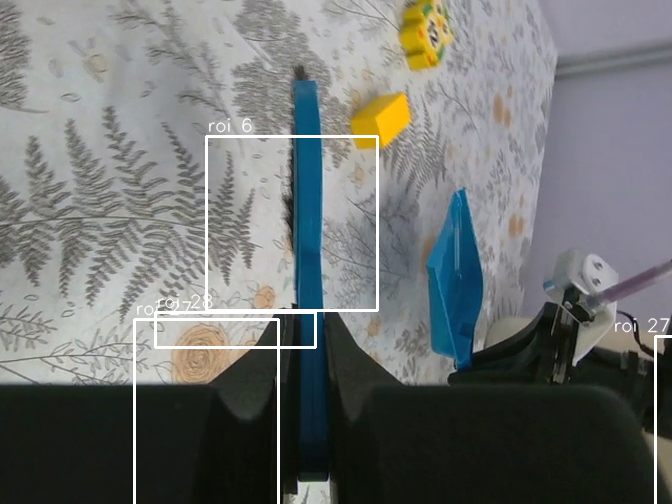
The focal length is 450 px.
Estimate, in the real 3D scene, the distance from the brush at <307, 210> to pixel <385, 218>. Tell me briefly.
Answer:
Around 10.3 inches, point to point.
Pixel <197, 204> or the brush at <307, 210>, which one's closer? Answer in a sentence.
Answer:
That's the brush at <307, 210>.
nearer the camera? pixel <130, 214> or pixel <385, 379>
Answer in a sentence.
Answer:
Pretty sure it's pixel <385, 379>.
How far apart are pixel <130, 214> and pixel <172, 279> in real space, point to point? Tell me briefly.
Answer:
Roughly 1.6 inches in a straight line.
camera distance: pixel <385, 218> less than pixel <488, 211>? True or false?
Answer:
True
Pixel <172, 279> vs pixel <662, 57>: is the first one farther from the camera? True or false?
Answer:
False
